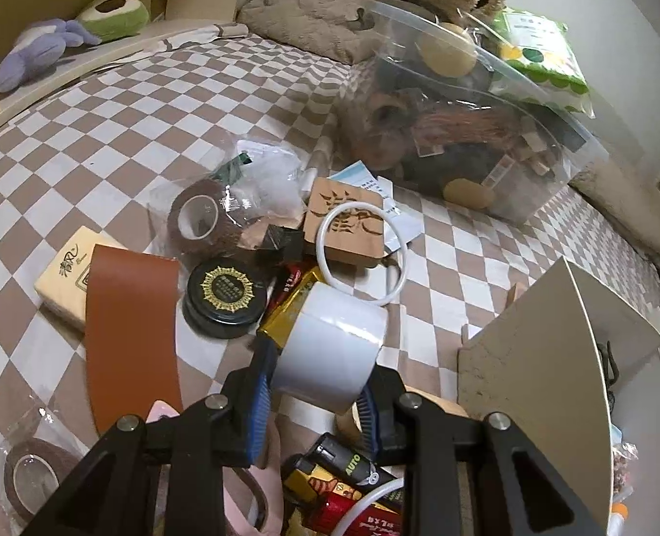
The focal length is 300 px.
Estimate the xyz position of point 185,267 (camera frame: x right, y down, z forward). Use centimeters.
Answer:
(-8.9, 0.0, 17.0)

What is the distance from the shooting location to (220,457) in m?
0.06

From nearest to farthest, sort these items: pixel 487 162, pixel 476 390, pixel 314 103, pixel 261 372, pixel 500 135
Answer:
pixel 261 372 < pixel 476 390 < pixel 500 135 < pixel 487 162 < pixel 314 103

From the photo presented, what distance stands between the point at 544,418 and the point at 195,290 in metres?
0.20

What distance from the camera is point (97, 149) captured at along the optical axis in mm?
207

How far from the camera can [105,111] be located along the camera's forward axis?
24.2 centimetres

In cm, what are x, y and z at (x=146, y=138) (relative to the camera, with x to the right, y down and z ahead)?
(-18.5, -13.4, 24.2)

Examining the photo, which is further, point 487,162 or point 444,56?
point 487,162

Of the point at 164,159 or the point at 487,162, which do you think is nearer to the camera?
the point at 164,159

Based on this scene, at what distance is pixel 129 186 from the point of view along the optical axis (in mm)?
200

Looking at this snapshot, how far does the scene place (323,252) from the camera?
20.9 centimetres

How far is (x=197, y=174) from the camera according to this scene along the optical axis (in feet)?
0.78

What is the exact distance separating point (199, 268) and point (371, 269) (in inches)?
5.51

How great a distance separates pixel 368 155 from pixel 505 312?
0.792ft

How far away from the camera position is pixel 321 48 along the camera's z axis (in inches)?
24.13

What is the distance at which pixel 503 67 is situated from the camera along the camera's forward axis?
0.679ft

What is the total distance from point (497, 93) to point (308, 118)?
25.1 cm
